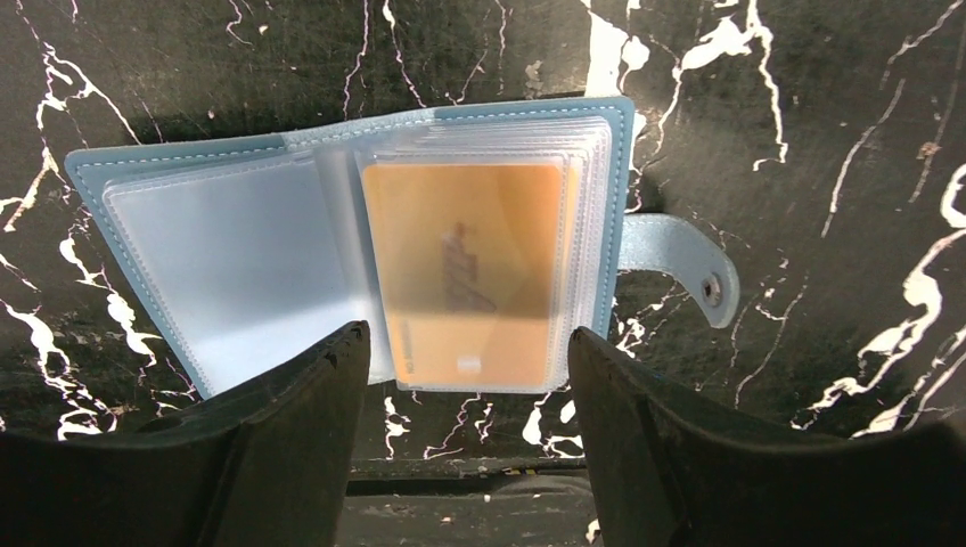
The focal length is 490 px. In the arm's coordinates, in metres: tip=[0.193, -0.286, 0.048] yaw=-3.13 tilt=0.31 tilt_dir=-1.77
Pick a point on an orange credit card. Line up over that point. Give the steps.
Orange credit card: pixel (467, 274)
Going straight down, the gripper lands at: (464, 310)
Gap right in the image ≈ 0.001 m
Gap up in the image ≈ 0.015 m
Image right, in the arm's axes = (cos(yaw), sin(yaw)) = (cos(-3.13), sin(-3.13)) = (-1.000, -0.012)
Image up, in the arm's axes = (-sin(yaw), cos(yaw)) = (0.012, -1.000)
Move = gap right × image right + gap up × image up = 0.001 × (-1.000, -0.012) + 0.015 × (0.012, -1.000) = (-0.001, -0.015) m
New position = tip + move = (0.193, -0.286) + (-0.001, -0.015) = (0.192, -0.301) m
Length of the move = √((-0.001)² + (-0.015)²) = 0.015 m
Lined up before moving (within 0.02 m)? 0.015 < 0.02, so yes
